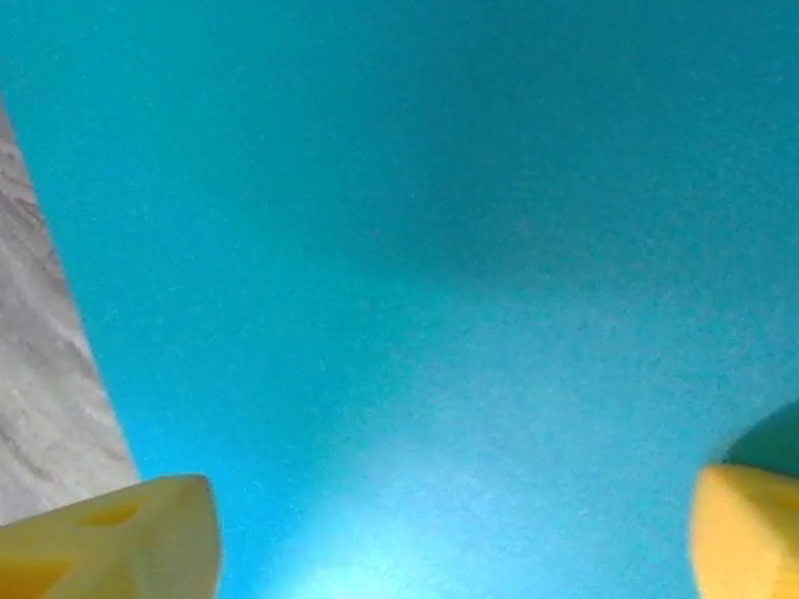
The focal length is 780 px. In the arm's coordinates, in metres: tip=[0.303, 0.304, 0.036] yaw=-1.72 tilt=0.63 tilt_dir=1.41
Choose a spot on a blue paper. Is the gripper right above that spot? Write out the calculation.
Blue paper: pixel (500, 106)
Going straight down, the gripper lands at: (530, 429)
Gap right in the image ~ -0.005 m
Gap up in the image ~ 0.046 m
Image right, in the arm's axes = (cos(yaw), sin(yaw)) = (cos(-1.72), sin(-1.72)) = (-0.149, -0.989)
Image up, in the arm's axes = (-sin(yaw), cos(yaw)) = (0.989, -0.149)
Move = gap right * image right + gap up * image up = -0.005 * (-0.149, -0.989) + 0.046 * (0.989, -0.149) = (0.046, -0.002) m
Target = tip + move = (0.303, 0.304) + (0.046, -0.002) = (0.349, 0.302) m
Length of the move = sqrt(0.046**2 + (-0.002)**2) = 0.046 m
Lined up (within 0.02 m)? 0.046 >= 0.02, so no
